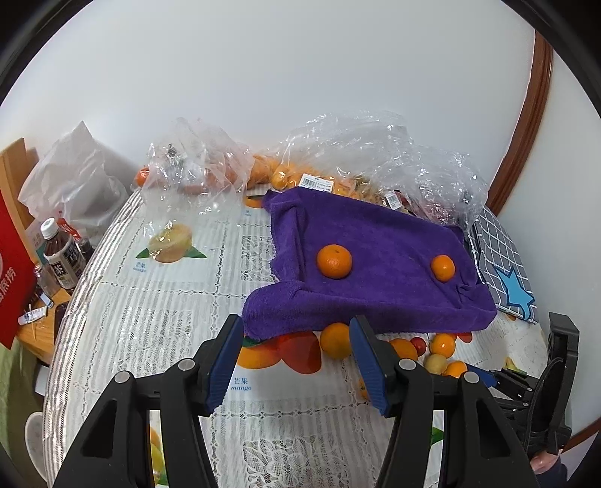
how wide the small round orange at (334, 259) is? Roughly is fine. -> 4 centimetres.
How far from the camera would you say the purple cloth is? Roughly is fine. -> 29 centimetres.
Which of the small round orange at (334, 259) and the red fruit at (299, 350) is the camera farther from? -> The small round orange.
